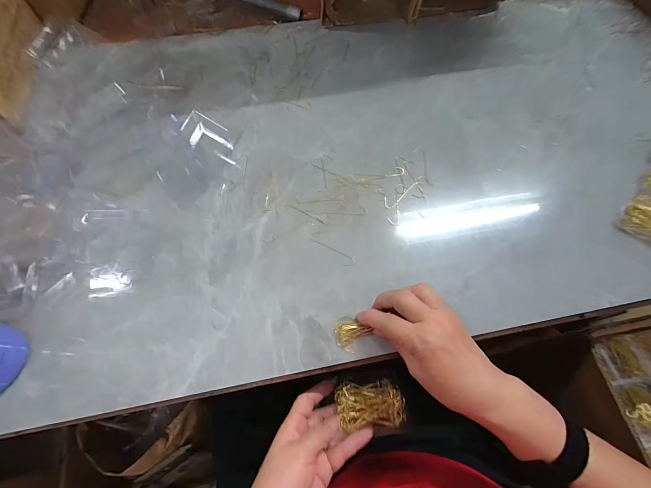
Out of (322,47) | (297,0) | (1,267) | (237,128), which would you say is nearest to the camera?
(1,267)

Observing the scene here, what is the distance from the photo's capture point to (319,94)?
499mm

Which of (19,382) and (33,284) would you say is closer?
(19,382)

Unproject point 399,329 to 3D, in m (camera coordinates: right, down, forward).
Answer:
(0.069, 0.079, 0.283)

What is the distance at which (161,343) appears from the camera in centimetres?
33.0

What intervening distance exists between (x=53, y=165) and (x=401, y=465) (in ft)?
1.947

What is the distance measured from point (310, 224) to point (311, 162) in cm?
10.0

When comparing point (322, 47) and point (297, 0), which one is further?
point (297, 0)

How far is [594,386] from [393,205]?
1.139ft

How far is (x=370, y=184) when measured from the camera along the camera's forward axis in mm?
415

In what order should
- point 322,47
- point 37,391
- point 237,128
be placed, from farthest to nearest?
point 322,47
point 237,128
point 37,391

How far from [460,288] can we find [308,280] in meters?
0.175

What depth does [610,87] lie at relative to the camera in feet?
1.635

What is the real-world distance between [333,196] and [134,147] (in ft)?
0.991

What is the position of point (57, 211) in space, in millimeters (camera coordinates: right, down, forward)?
(-337, -40, 396)

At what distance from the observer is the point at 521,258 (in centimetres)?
36.7

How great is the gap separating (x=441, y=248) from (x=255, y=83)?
1.308 ft

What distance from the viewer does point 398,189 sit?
0.412m

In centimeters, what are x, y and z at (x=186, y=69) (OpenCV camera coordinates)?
(-23.4, -29.4, 53.0)

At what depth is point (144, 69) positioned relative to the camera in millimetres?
521

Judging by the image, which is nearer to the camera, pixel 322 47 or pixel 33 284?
pixel 33 284

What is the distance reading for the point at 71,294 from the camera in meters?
0.355

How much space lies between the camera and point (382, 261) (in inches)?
14.42
